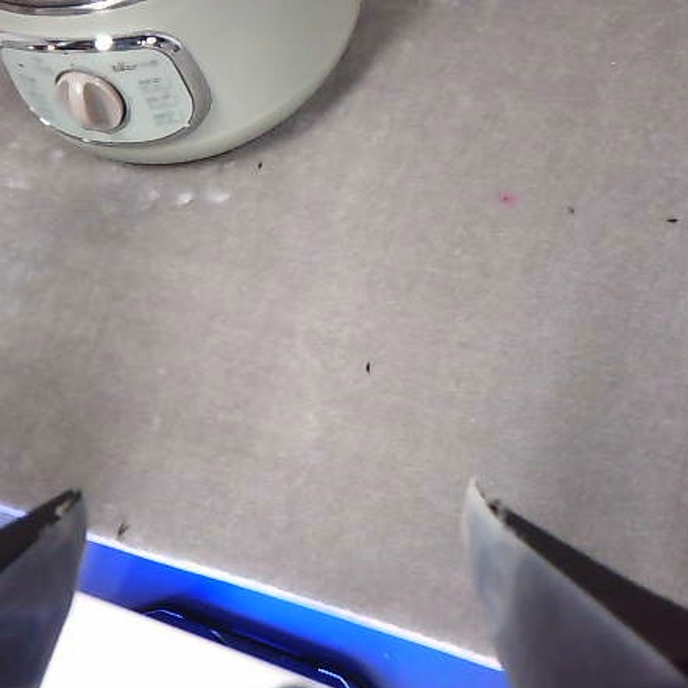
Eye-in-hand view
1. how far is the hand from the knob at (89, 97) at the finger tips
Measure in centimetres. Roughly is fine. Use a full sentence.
From the fingertips, the distance to the knob at (89, 97) comes to 34 centimetres.
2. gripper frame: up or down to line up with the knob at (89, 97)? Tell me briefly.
You'd move up.
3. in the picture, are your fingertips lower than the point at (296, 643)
No.
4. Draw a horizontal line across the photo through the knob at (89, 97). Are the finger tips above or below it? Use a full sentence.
The finger tips appear below the knob at (89, 97) in the photo.
